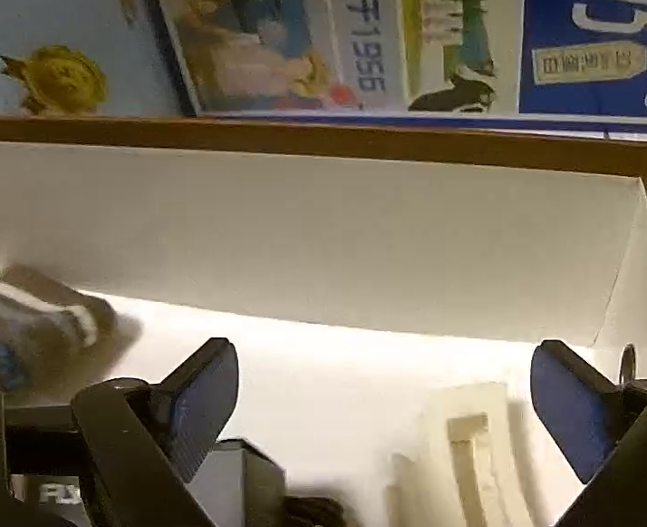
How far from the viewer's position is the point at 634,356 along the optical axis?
187 millimetres

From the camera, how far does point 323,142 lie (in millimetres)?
204

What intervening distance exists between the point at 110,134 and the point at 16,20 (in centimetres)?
12.3

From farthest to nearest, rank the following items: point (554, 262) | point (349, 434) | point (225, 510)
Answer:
point (349, 434) → point (554, 262) → point (225, 510)

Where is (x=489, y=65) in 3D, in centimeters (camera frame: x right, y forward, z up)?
(8.3, 32.1, 9.8)

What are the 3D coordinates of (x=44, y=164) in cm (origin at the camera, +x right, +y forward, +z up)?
(-10.9, 24.5, 3.6)

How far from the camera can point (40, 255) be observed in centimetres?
30.7

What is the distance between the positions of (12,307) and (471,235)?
210 mm

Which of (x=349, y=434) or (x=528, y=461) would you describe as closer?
(x=528, y=461)

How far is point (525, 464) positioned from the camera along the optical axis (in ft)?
0.798

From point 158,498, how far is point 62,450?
26mm

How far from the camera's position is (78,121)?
0.224 metres

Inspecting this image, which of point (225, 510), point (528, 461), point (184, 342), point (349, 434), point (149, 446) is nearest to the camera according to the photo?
point (149, 446)

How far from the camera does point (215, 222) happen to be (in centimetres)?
24.8

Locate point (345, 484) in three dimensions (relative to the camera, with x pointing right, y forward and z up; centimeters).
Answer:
(0.7, 25.3, -8.6)

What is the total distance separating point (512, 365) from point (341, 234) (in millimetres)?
93

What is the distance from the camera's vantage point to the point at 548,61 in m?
0.312

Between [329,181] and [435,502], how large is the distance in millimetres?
115

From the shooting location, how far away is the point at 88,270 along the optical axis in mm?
306

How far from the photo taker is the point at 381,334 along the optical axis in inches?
11.30

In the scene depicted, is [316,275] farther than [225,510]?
Yes

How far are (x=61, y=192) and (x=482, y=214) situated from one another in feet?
0.538

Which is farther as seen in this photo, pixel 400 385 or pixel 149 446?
pixel 400 385
